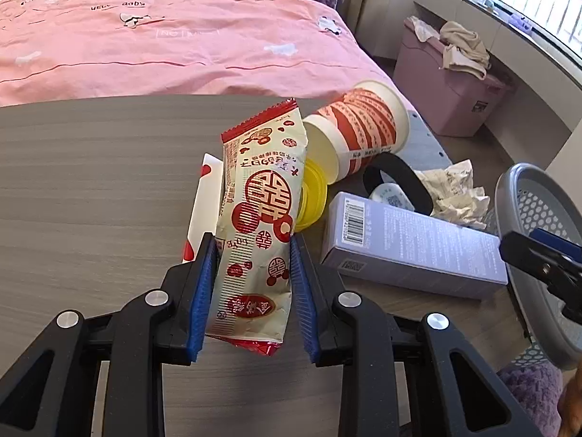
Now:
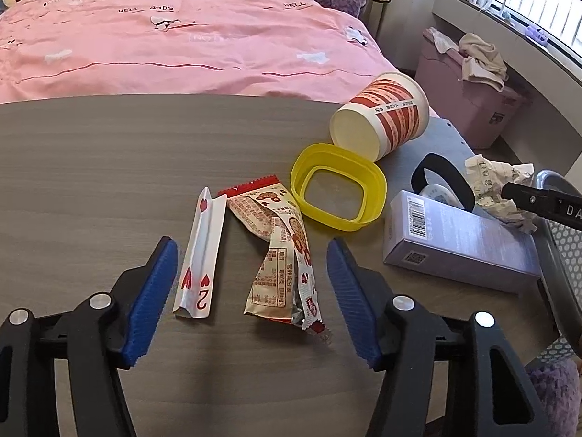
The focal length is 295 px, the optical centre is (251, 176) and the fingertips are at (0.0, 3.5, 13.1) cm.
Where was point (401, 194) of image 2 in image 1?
[339, 197]
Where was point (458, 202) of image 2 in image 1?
[409, 204]
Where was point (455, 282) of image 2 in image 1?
[405, 289]
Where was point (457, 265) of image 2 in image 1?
[402, 273]
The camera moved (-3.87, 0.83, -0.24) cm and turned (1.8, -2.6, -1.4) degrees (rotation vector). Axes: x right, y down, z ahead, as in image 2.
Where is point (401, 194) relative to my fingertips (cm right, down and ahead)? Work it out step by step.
Match in image 1: (339, 197)
Lens distortion: too large to triangulate
Depth ≈ 18.5 cm
Right of the camera ≈ 10.4 cm
Down from the camera ≈ 1.3 cm
Offset = (right, down, depth) - fingertips = (10.4, 1.3, 18.5) - (0.0, 3.5, 13.1) = (10.4, -2.2, 5.4) cm
Between the fingers? no
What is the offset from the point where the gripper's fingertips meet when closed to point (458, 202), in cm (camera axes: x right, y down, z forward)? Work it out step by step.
Match in image 1: (409, 204)
Lens distortion: too large to triangulate
Depth ≈ 20.3 cm
Right of the camera ≈ 17.4 cm
Down from the camera ≈ 2.2 cm
Offset = (right, down, depth) - fingertips = (17.4, 2.2, 20.3) - (0.0, 3.5, 13.1) = (17.4, -1.3, 7.2) cm
Between the fingers? no
